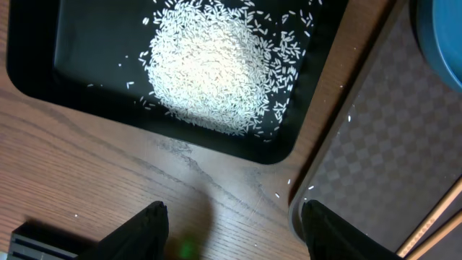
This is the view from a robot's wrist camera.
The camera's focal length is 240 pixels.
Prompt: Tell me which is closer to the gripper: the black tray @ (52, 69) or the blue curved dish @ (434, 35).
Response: the blue curved dish

